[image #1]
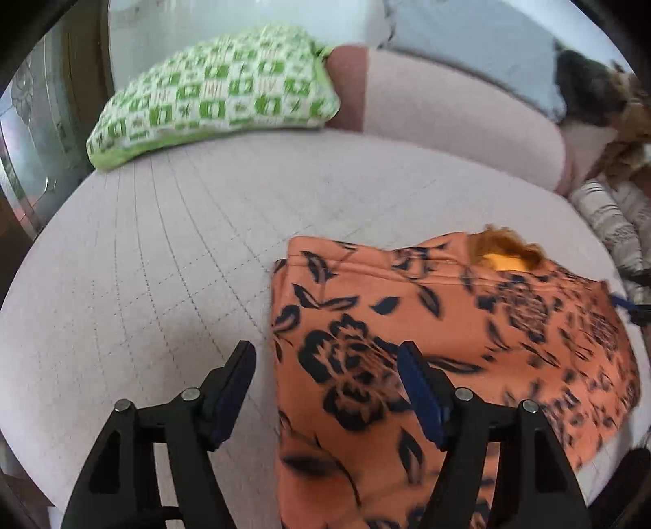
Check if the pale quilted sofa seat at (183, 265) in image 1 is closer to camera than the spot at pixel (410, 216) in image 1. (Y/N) Y
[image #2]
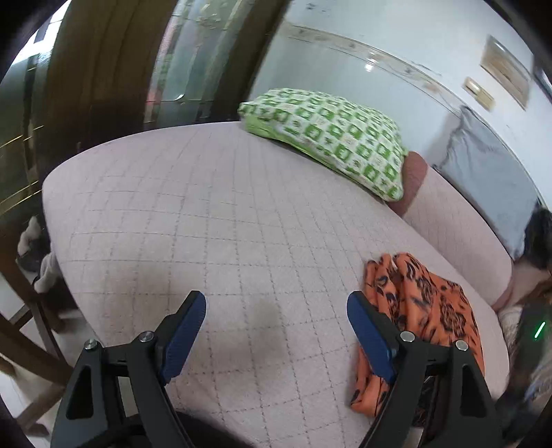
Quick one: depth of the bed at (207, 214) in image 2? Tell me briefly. Approximately 25.9 cm.
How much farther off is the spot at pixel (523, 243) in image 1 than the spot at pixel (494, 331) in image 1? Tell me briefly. 6.5 cm, approximately.
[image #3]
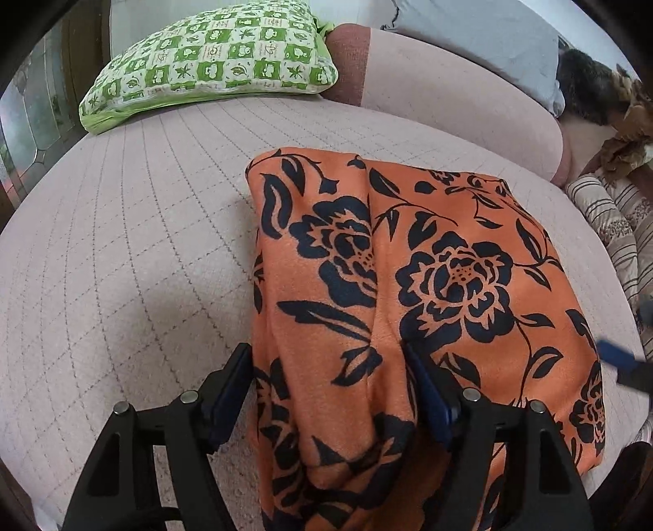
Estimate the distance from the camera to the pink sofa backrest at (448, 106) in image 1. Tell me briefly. The depth is 40.8 cm.
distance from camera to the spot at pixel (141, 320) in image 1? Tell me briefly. Looks like 16.4 cm.
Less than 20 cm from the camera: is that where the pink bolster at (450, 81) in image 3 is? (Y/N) N
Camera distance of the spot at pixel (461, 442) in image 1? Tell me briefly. Maybe 5.1 cm.
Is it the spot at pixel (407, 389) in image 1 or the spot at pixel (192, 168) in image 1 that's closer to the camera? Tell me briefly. That would be the spot at pixel (407, 389) in image 1.
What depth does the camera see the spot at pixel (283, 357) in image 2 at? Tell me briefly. Roughly 16.3 cm from the viewpoint.
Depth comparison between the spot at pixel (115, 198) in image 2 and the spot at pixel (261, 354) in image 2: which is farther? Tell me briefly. My answer is the spot at pixel (115, 198) in image 2.
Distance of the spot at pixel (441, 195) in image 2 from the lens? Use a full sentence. The camera is 56.8 cm from the spot at pixel (441, 195) in image 2.
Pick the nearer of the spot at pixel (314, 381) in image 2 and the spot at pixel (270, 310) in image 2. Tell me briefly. The spot at pixel (314, 381) in image 2, it seems.
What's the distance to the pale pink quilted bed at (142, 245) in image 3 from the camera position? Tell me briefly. Roughly 14.8 cm.
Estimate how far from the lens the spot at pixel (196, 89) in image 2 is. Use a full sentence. The spot at pixel (196, 89) in image 2 sits about 72.5 cm away.
